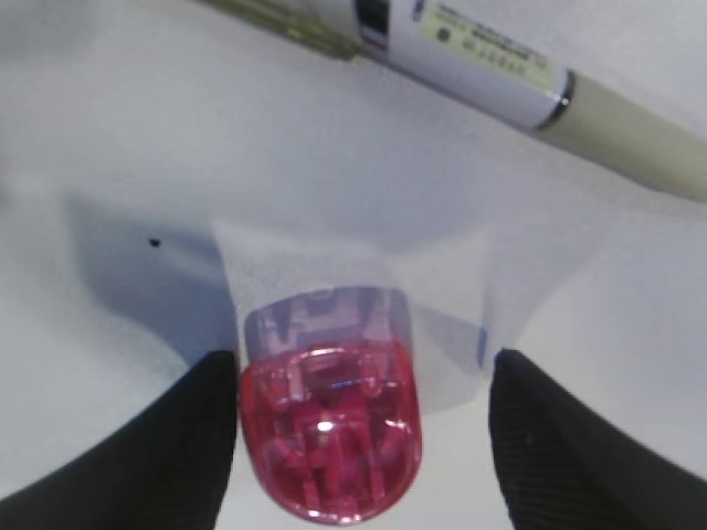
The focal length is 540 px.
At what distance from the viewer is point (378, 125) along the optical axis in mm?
102

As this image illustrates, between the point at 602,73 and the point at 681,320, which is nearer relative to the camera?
the point at 602,73

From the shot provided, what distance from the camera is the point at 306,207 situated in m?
0.107

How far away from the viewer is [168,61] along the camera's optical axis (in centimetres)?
9.4

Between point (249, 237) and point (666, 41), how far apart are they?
0.086 m

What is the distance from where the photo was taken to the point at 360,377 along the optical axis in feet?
0.362

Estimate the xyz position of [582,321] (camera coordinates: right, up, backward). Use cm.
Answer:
(5.2, -1.7, -12.4)

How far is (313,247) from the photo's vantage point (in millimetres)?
111

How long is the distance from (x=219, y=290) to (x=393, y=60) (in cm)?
5.8

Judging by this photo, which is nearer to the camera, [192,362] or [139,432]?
[139,432]

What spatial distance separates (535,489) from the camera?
3.77 inches

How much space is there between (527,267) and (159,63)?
8.3 centimetres

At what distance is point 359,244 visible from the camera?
0.367 feet

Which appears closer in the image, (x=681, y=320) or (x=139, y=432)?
(x=139, y=432)

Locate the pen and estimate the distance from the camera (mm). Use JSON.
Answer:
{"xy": [486, 61], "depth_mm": 89}

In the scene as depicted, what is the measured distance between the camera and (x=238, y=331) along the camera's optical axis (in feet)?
0.387

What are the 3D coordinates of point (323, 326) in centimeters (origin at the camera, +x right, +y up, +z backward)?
(-0.7, -1.7, -11.9)

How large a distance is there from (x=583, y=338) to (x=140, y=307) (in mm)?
98
